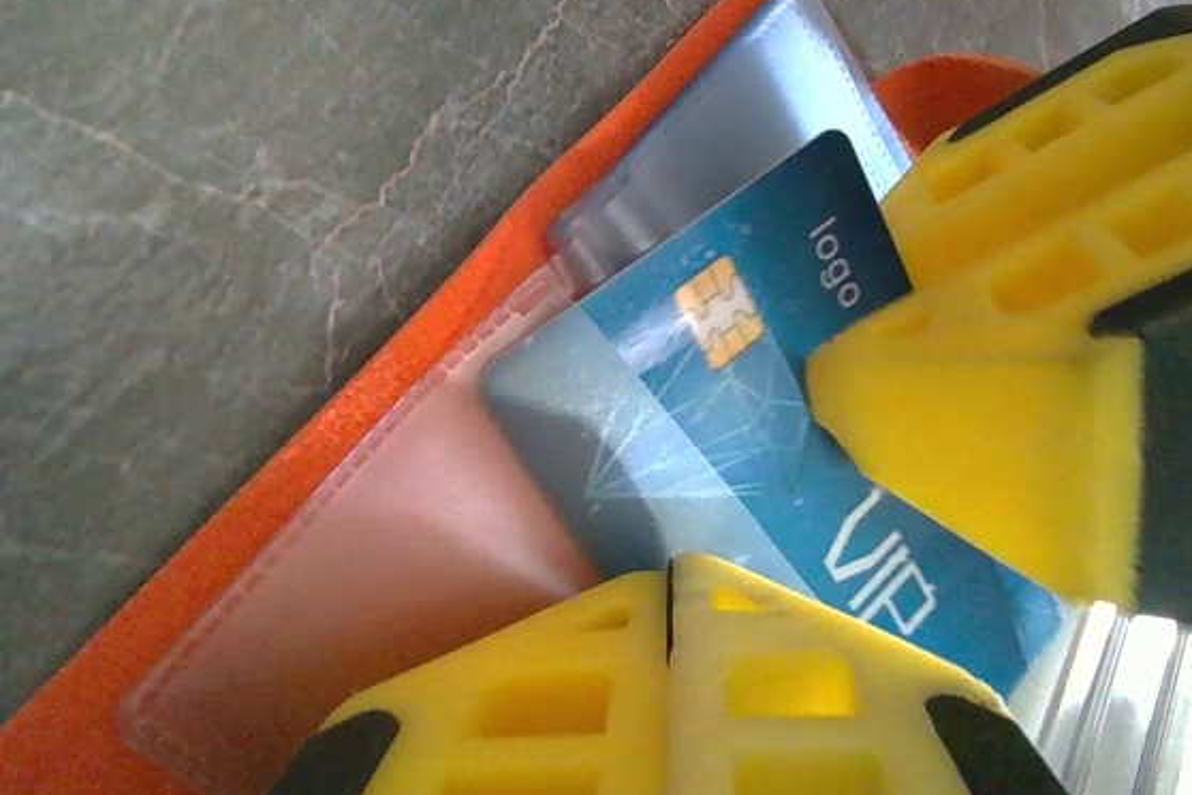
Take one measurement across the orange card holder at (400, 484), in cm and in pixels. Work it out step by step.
True size ≈ 3.3 cm
Edges: (374, 359), (593, 572)
Size in the image = sqrt((593 - 374)^2 + (572 - 359)^2) = 305 px
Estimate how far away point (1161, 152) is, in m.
0.102
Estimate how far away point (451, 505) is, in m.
0.084
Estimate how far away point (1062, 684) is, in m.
0.171
